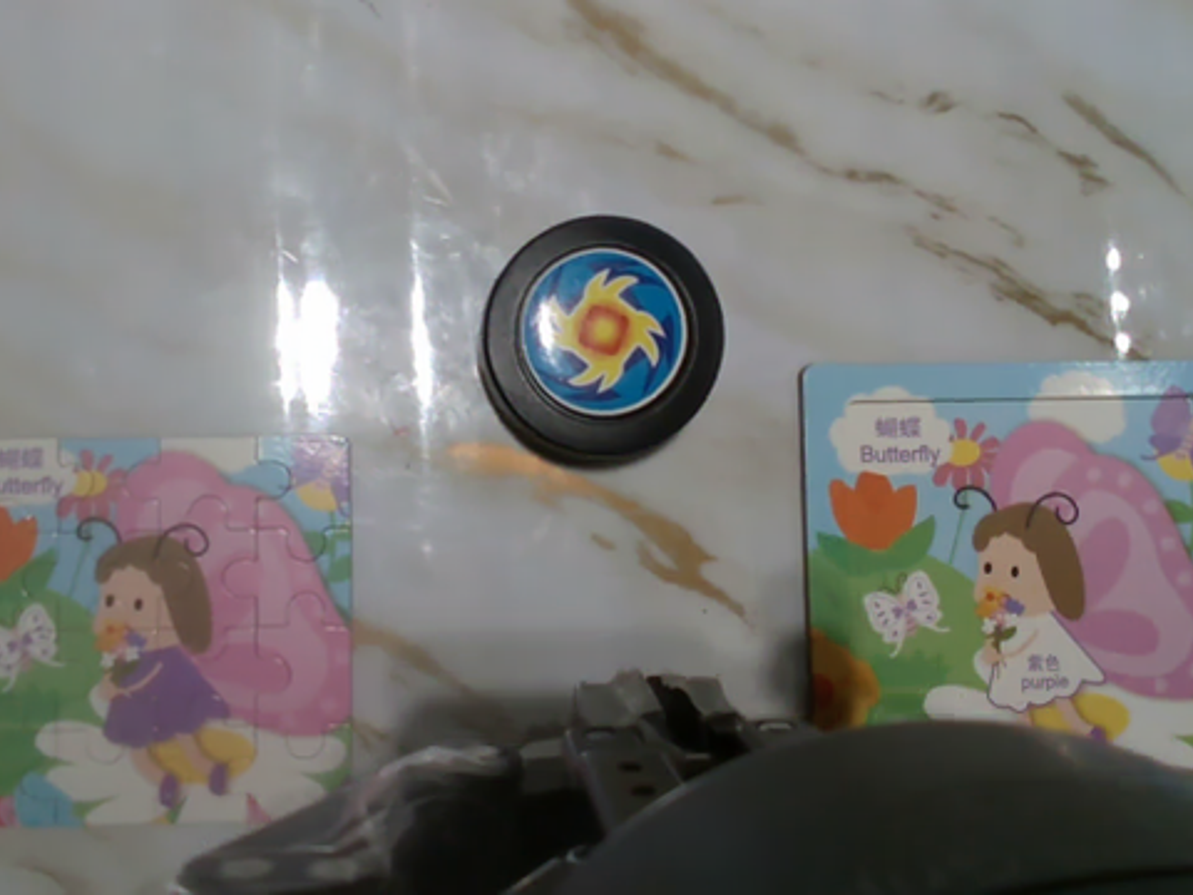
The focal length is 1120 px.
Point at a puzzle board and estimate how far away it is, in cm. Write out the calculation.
Position in the image: (157, 548)
Edge pixels: (155, 441), (155, 821)
Span in pixels = 821 - 441 = 380 px
Physical span ≈ 11.9 cm
Distance = focal length × physical span / span in pixels = 1120 × 11.9 / 380 = 35.1 cm
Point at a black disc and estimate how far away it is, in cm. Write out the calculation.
Position in the image: (605, 319)
Edge pixels: (601, 217), (601, 463)
Span in pixels = 463 - 217 = 246 px
Physical span ≈ 7.4 cm
Distance = focal length × physical span / span in pixels = 1120 × 7.4 / 246 = 33.7 cm
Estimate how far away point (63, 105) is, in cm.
36.3
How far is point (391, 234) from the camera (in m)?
0.365
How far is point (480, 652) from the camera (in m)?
0.360
